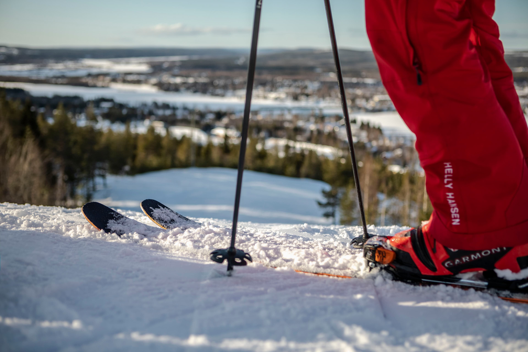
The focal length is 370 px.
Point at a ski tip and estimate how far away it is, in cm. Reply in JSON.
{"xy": [165, 215], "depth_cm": 108.2}
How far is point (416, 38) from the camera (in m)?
0.658
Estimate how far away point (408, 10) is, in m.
0.657
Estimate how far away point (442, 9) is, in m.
0.648
